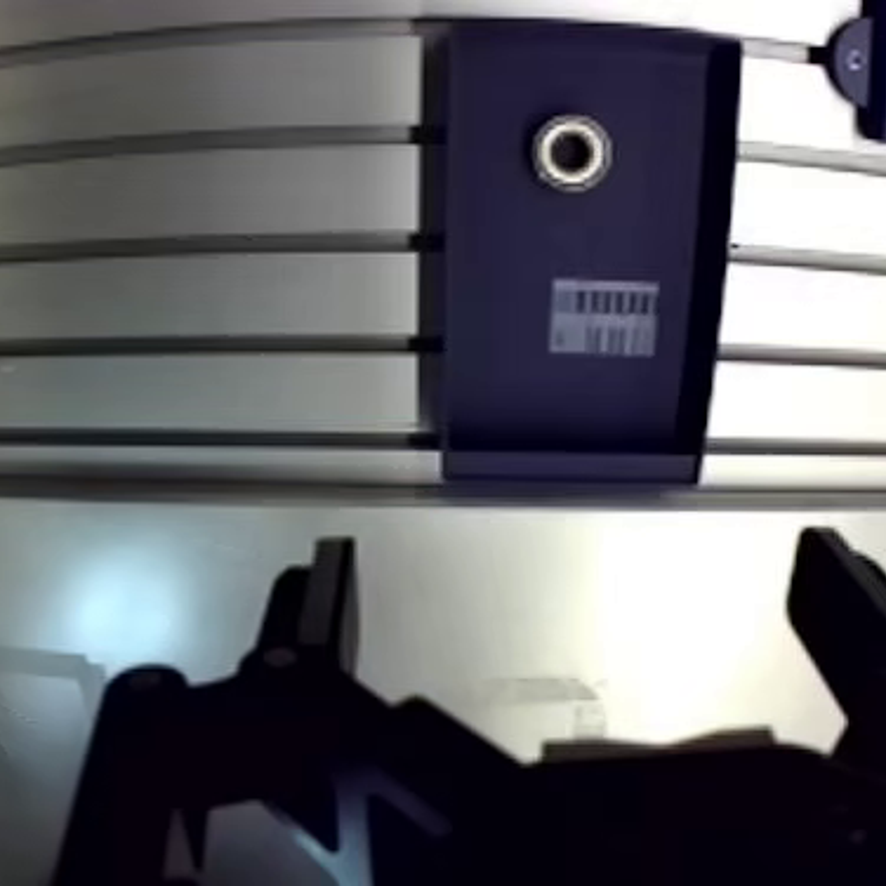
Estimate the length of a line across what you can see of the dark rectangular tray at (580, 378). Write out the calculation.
Actual size ≈ 14.0 cm
Opposite edges: (422, 248), (726, 259)
Apparent size = √((726 − 422)² + (259 − 248)²) = 304 px
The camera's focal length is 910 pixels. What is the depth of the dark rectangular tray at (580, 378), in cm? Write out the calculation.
Distance = focal length × actual size / apparent size = 910 × 14.0 / 304 = 41.9 cm
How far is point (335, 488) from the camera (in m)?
0.460
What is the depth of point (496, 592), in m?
0.474
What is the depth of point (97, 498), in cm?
45.7
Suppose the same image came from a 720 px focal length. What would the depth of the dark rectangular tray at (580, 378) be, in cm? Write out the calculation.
Distance = focal length × actual size / apparent size = 720 × 14.0 / 304 = 33.2 cm
